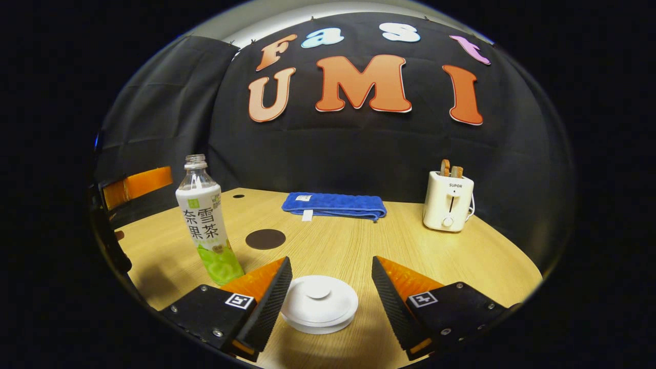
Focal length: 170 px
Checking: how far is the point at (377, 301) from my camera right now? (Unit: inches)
7.0 in
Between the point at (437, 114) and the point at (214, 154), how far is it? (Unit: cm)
121.6 cm
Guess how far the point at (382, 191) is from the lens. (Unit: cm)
66.1 cm
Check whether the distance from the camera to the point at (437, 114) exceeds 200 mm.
Yes
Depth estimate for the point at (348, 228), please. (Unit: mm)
446 mm
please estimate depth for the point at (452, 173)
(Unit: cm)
44.5 cm
